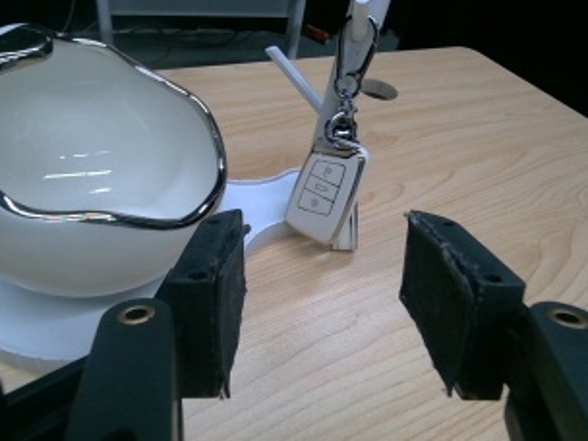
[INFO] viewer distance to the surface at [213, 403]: 0.209 metres.
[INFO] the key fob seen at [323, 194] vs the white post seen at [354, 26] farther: The key fob.
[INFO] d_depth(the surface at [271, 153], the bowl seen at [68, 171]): 0.124 metres.
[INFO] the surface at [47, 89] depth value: 0.223 metres.
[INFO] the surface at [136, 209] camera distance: 0.266 metres.
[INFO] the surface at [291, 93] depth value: 0.446 metres.
